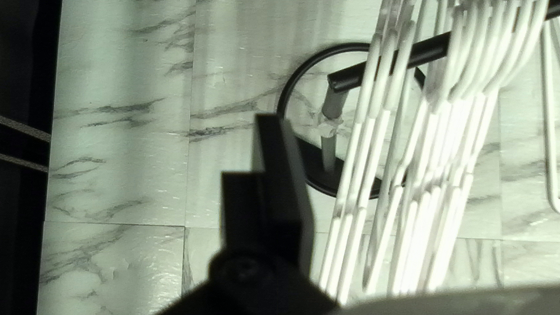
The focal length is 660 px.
> Is the separation between pixel (367,88) and the camera under 50 centimetres? Answer yes or no.
Yes
> I want to know how far pixel (517,274) is from pixel (109,223). Answer in cm. Round it. Write numbers in words.
Forty centimetres
> Tell me how far into the scene pixel (476,97) sits, measured from the camera. Answer in cm. Round it. Write numbers in words.
Thirty-nine centimetres
> what depth is pixel (274,228) at
Answer in cm. Round it. Write numbers in words.
Eleven centimetres
